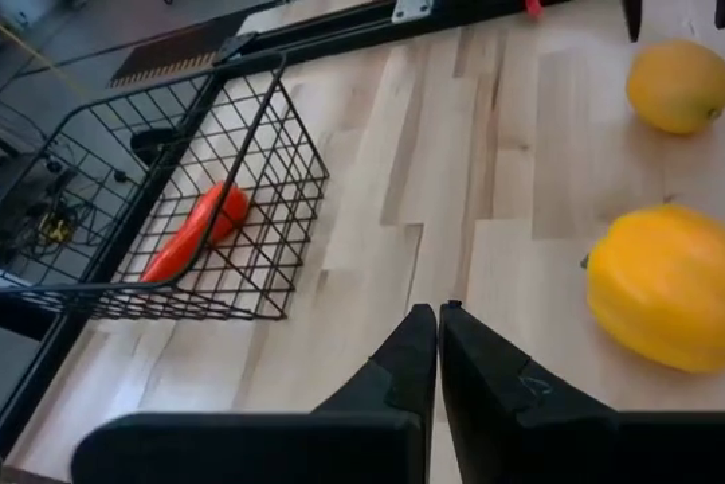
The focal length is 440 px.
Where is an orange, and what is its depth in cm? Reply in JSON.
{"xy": [681, 75], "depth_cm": 29.2}
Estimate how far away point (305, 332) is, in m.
0.35
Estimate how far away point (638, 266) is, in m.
0.21
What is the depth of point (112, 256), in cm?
48.4
